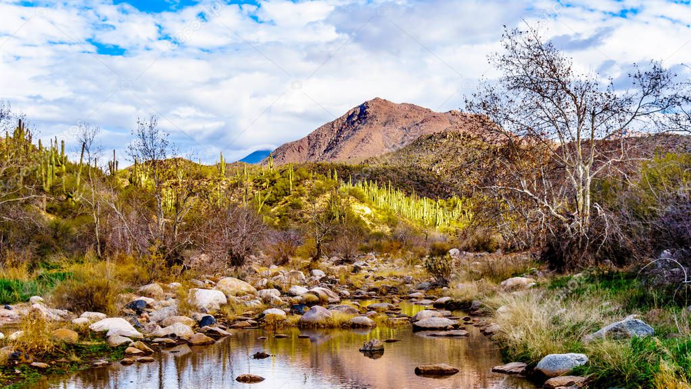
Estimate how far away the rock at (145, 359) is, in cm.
860.9
